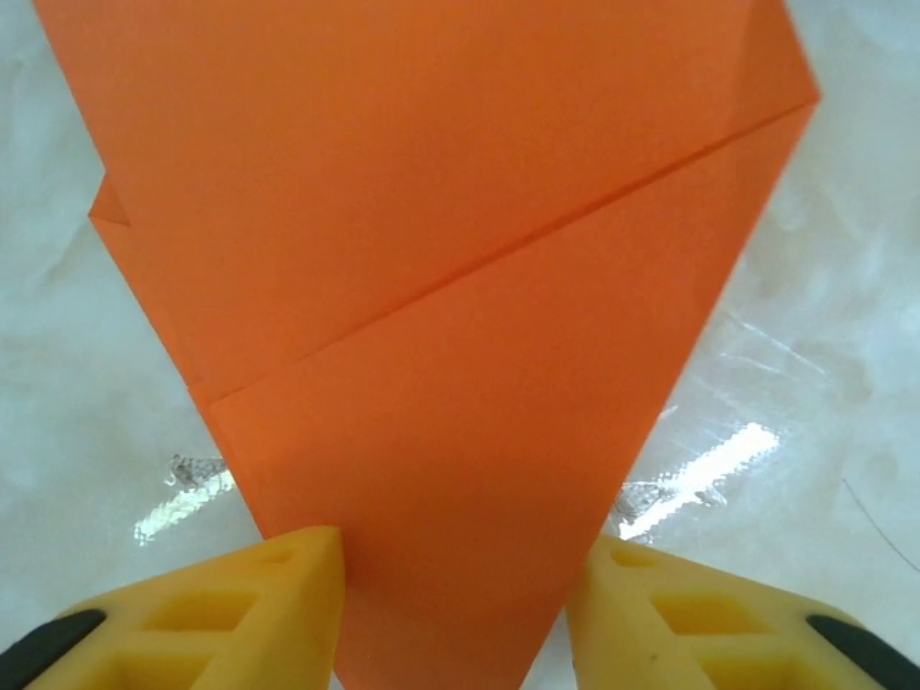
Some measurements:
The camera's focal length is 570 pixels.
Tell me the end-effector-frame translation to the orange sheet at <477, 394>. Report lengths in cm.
Right 0.3 centimeters, then up 3.1 centimeters, then forward 0.0 centimeters

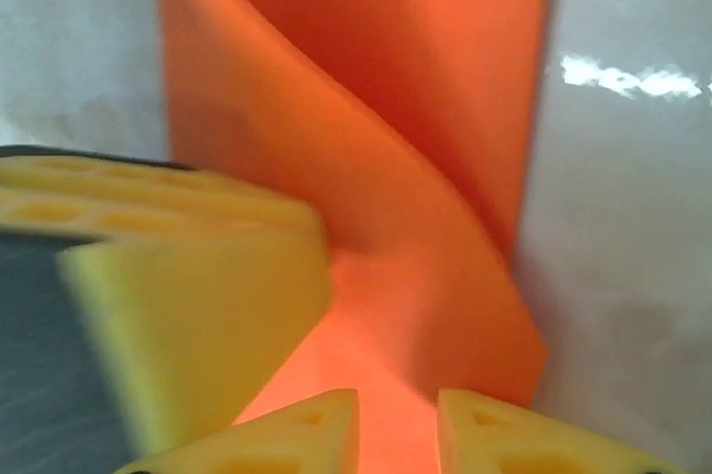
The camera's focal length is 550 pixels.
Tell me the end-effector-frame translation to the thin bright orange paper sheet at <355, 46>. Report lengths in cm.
Left 0.8 centimeters, then up 5.5 centimeters, then forward 3.1 centimeters

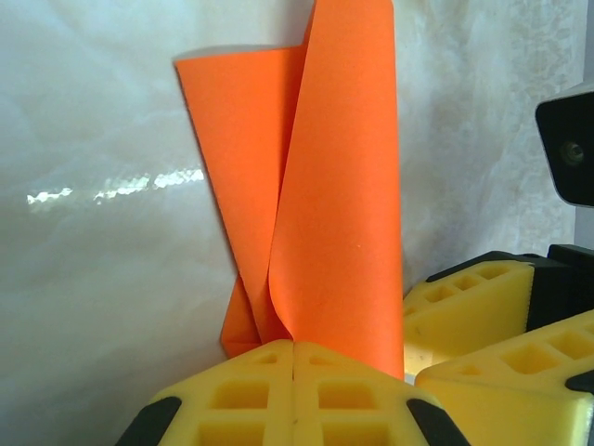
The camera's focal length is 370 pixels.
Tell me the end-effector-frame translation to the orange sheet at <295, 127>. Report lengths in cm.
Right 0.0 centimeters, then up 5.5 centimeters, then forward 1.9 centimeters

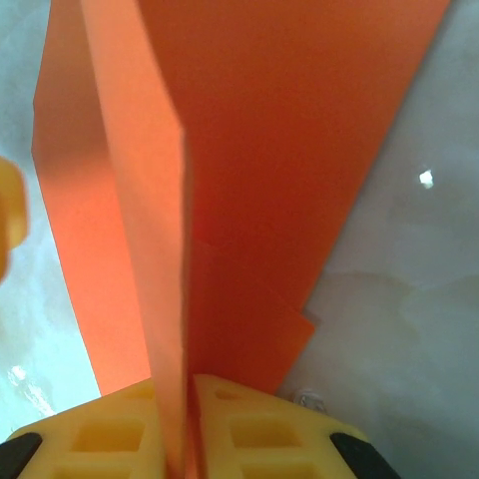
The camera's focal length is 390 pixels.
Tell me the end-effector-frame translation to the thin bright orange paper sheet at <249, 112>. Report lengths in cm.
Right 1.1 centimeters, then up 6.3 centimeters, then forward 0.9 centimeters

